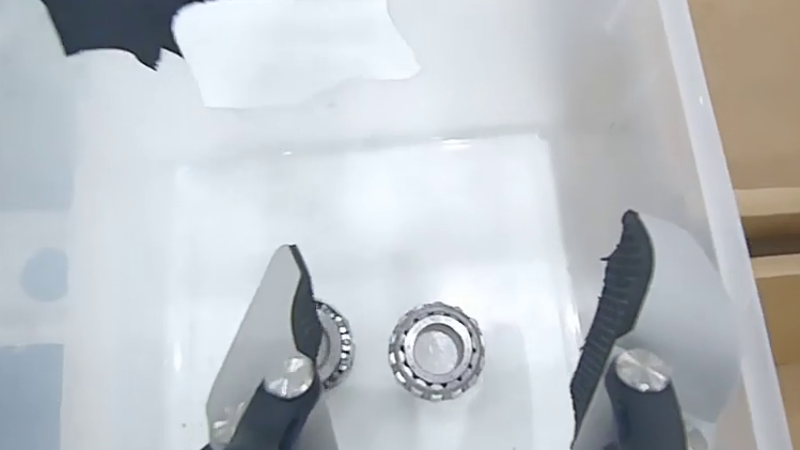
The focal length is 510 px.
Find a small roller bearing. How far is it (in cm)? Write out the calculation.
Position in the image: (434, 351)
Endpoints: (426, 303), (446, 400)
Span in pixels = sqrt((446 - 426)^2 + (400 - 303)^2) = 99 px
True span ≈ 3.7 cm
Distance from the camera = focal length * true span / span in pixels = 510 * 3.7 / 99 = 19.1 cm
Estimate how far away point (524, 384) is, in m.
0.205
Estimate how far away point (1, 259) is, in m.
0.127
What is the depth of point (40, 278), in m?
0.142
